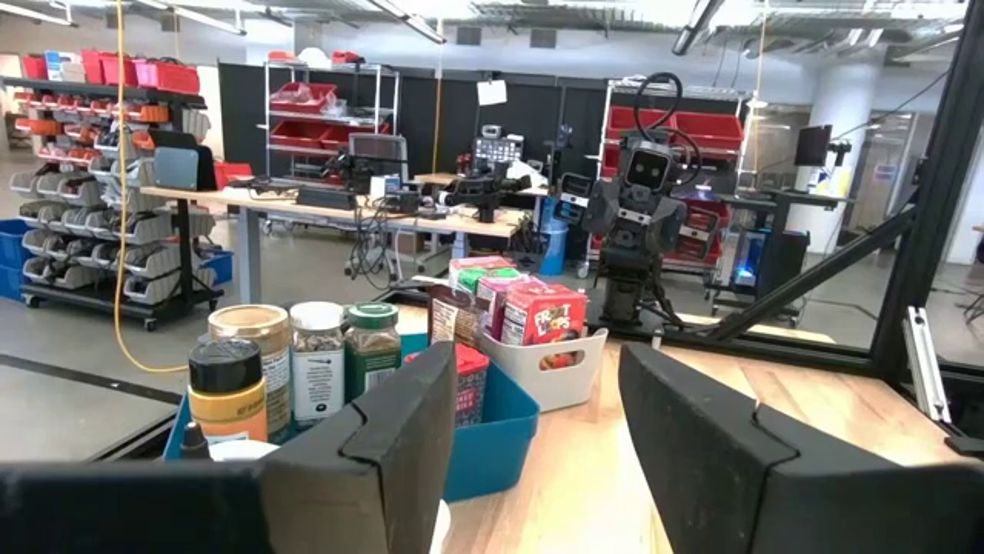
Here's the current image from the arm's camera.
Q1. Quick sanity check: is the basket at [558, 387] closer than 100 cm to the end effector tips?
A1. yes

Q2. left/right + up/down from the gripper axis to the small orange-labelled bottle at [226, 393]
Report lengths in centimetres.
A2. left by 18.7 cm, down by 12.3 cm

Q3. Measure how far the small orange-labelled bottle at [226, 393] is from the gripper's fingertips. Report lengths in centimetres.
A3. about 28.9 cm

